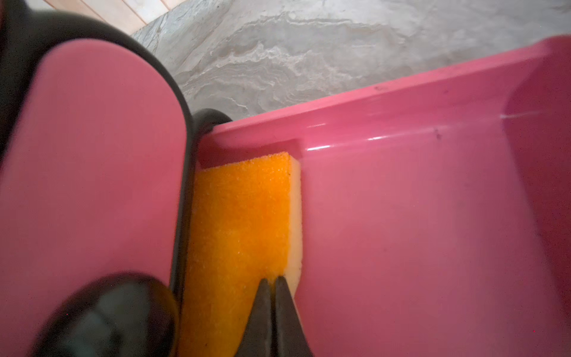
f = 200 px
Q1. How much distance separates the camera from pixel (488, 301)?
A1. 8.5cm

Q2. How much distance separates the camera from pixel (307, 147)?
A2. 13.0cm

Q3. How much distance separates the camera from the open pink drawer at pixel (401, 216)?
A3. 10.4cm

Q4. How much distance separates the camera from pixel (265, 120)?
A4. 11.4cm

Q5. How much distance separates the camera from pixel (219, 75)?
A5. 21.4cm

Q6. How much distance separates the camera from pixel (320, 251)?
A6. 11.6cm

